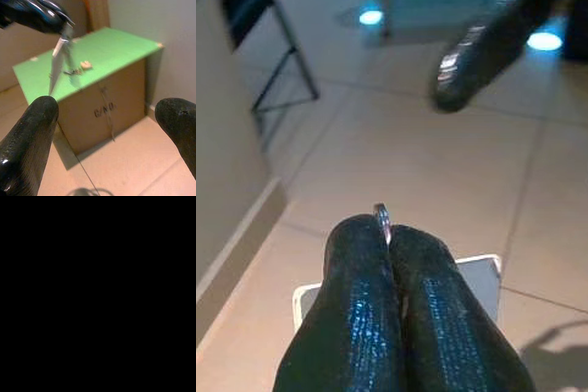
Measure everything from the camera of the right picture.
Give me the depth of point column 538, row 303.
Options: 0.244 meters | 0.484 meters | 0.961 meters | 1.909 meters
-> 0.961 meters
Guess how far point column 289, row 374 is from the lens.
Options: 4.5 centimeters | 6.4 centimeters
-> 6.4 centimeters
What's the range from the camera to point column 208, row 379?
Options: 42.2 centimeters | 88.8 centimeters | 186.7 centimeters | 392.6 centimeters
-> 88.8 centimeters
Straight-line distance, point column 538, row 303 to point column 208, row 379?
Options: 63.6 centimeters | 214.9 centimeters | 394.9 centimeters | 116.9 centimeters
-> 63.6 centimeters
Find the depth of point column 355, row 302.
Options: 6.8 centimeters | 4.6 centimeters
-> 6.8 centimeters
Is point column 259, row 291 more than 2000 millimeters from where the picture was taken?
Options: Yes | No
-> No
